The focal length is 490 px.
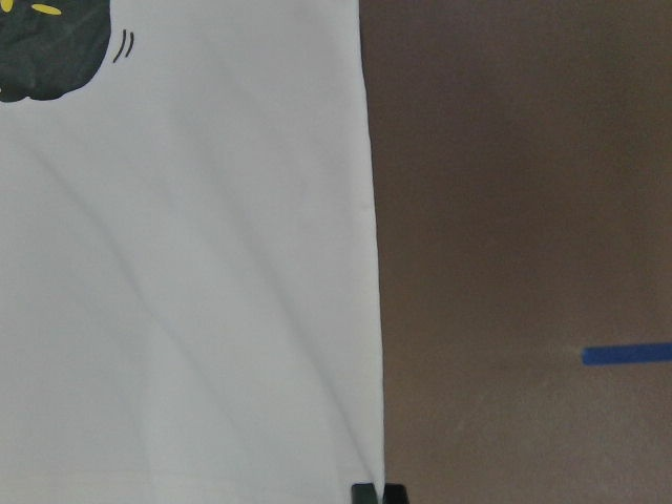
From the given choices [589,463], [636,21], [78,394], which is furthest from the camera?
[78,394]

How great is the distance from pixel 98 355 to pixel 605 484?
0.31 meters

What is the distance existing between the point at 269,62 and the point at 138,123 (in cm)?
8.8

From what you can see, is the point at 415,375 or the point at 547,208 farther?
the point at 415,375

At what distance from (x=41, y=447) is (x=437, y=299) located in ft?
0.91

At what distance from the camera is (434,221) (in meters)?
0.27

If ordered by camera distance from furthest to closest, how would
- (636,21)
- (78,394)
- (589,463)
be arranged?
1. (78,394)
2. (589,463)
3. (636,21)

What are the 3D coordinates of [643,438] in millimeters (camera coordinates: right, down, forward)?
(162, 99, 255)

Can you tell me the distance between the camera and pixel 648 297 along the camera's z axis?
25.0 cm

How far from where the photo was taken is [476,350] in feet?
0.89

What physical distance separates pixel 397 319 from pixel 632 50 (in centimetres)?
18.4

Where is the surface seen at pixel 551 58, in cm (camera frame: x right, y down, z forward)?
(11.1, -10.0, 25.2)

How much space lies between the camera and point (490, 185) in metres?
0.26

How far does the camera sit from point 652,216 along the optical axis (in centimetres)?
24.7

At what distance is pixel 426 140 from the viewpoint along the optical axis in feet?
0.88

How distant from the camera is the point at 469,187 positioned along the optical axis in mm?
266

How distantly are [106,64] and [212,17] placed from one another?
0.233 ft

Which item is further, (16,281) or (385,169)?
(16,281)

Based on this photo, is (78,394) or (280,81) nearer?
(280,81)

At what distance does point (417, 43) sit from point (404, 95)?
2.8 centimetres

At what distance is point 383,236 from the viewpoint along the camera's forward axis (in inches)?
10.87

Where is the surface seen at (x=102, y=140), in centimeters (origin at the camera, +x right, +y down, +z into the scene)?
(-14.5, -6.8, 30.0)

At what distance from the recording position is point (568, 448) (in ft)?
0.87
